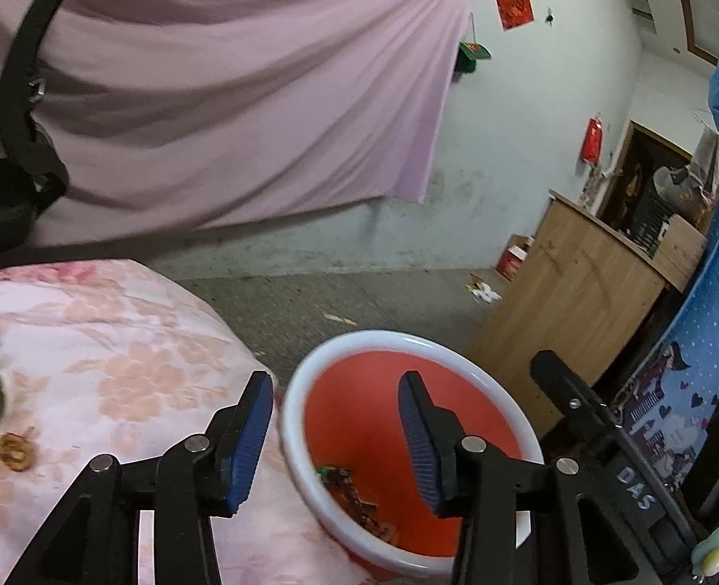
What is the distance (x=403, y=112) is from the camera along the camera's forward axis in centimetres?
110.3

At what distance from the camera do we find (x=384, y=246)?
61.40 inches

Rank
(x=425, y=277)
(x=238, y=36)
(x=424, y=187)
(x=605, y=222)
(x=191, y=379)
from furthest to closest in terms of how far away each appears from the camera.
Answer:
(x=605, y=222) > (x=425, y=277) > (x=424, y=187) > (x=238, y=36) > (x=191, y=379)

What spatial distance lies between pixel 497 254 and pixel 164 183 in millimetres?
2155

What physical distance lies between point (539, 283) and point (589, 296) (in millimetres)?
161

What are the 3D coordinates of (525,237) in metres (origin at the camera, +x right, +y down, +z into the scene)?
(1.315, -0.430, 2.386)

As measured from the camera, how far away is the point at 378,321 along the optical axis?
4.312ft

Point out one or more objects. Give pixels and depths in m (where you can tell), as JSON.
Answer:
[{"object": "red bin", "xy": [418, 561], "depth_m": 0.173}, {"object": "table", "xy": [114, 336], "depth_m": 0.193}, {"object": "brown scrap", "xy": [14, 451]}, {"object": "flowered cloth", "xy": [125, 363], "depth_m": 0.184}]

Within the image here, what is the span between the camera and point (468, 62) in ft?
3.518

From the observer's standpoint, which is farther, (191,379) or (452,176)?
(452,176)

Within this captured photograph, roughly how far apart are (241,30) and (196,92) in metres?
0.224

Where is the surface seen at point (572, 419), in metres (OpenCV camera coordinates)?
(0.106, 0.061, 0.131)

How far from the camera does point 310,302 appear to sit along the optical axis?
1.258m

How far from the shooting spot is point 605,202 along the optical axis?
305.2 centimetres

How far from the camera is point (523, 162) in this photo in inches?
70.97

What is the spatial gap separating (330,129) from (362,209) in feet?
1.386

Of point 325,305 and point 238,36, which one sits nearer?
point 238,36

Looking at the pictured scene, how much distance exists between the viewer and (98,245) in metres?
0.800
